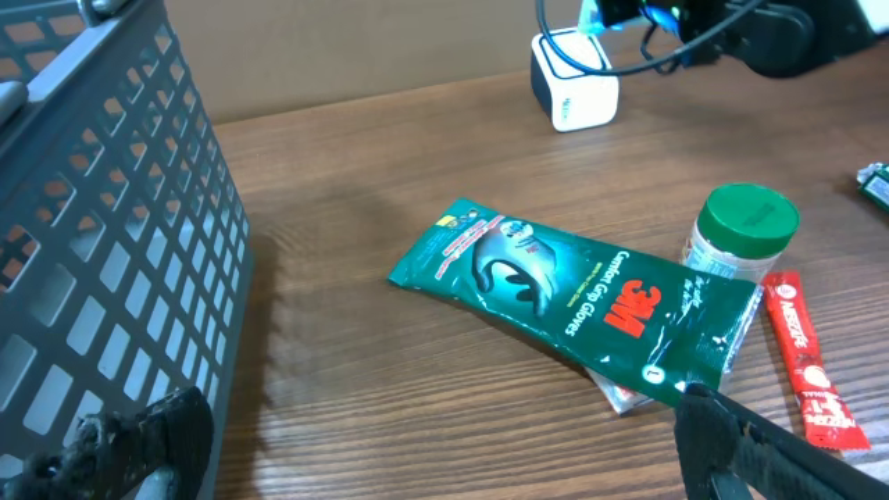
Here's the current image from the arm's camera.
Relative to where the gripper currently aims, the red sachet seen at [835, 432] lies 268 mm right and 175 mm down.
The range from the camera to the red sachet seen at [835, 432] is 307 mm.
